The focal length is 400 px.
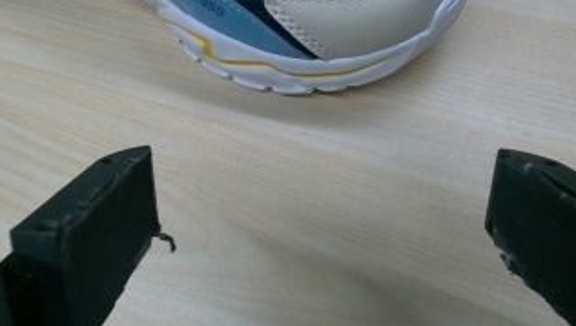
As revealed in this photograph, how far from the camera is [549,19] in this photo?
0.16 meters

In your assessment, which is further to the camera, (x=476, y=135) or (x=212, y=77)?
(x=212, y=77)

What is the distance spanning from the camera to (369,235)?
0.472 feet

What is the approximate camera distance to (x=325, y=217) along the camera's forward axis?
0.486 ft

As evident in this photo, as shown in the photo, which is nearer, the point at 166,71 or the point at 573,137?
the point at 573,137

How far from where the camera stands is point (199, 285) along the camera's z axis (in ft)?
0.48

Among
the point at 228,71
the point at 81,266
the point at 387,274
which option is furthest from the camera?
the point at 228,71

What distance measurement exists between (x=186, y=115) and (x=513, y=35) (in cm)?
13.9

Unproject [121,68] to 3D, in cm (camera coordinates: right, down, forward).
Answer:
(-7.8, -4.4, 18.2)

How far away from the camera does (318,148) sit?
156mm

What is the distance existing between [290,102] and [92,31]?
0.358 ft

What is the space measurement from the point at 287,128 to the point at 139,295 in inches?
3.33

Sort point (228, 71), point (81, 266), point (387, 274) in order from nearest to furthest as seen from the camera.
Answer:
point (81, 266) < point (387, 274) < point (228, 71)

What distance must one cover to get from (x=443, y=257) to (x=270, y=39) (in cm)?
9.7

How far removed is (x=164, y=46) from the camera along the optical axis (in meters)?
0.18

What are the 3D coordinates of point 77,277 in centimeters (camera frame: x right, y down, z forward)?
(-3.4, 1.9, 6.5)

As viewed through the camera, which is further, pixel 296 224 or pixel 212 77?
pixel 212 77

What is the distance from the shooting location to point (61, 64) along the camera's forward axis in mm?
187

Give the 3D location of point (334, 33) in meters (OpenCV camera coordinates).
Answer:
(0.016, -0.043, 0.131)

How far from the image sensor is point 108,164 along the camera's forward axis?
0.08 meters

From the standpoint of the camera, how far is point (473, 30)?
16.2 cm

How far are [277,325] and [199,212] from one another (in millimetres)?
51

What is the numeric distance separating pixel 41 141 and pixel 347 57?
0.14 meters
